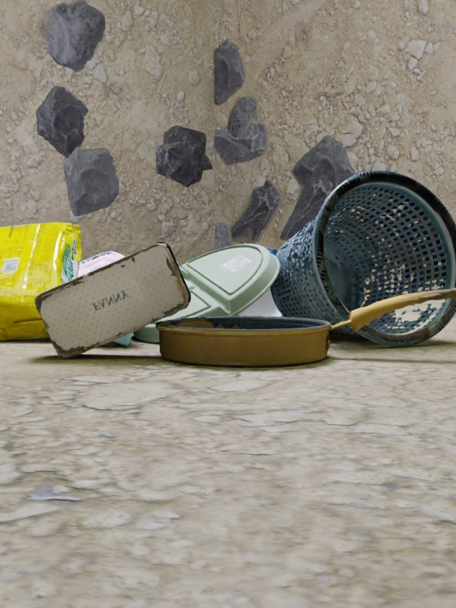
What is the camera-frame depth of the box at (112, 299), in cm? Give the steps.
Edge pixels: (46, 330), (180, 273)
Real size across the view ≈ 17.0 cm
Apparent size = √((180 − 46)² + (330 − 273)²) = 146 px
Focal length ≈ 790 px
Depth = focal length × real size ÷ apparent size = 790 × 17.0 ÷ 146 = 92.0 cm
